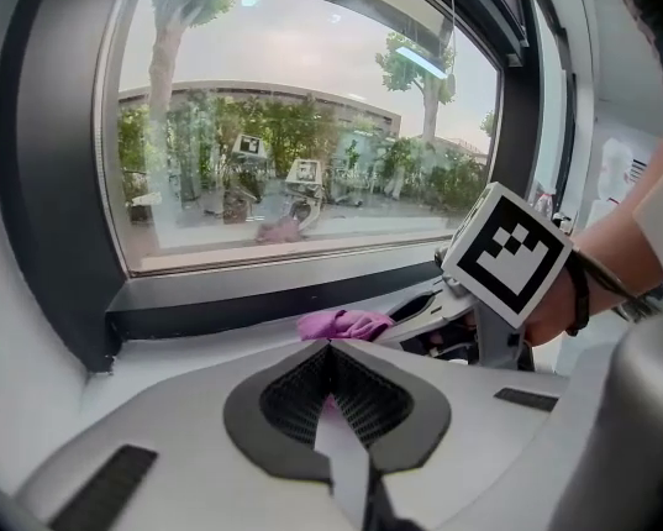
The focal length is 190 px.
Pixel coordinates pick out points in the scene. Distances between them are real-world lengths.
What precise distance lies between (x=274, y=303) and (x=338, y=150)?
25.0 cm

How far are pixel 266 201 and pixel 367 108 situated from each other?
0.229m

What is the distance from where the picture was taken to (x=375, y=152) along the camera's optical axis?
0.292 meters

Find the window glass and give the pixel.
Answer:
(299, 119)

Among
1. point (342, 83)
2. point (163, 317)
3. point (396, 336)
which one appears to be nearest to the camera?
point (396, 336)

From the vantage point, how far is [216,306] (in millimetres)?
195

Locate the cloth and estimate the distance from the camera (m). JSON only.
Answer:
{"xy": [345, 326], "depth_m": 0.183}

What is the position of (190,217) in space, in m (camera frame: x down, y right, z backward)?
(-0.067, -0.208, -0.230)

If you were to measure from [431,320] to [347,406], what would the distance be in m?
0.078

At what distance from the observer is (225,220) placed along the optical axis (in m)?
0.253

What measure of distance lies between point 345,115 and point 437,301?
0.951ft

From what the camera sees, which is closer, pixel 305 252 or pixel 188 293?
pixel 188 293

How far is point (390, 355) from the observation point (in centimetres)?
8.6

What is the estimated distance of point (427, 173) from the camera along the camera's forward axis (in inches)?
14.16

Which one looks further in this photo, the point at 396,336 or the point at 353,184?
the point at 353,184

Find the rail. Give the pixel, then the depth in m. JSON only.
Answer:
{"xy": [274, 299], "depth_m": 0.226}

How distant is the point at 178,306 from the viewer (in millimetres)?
174

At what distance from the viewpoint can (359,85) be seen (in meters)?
0.220

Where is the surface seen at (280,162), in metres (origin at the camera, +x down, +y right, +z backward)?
(-0.150, -0.074, -0.243)

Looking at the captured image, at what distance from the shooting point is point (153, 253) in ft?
0.723
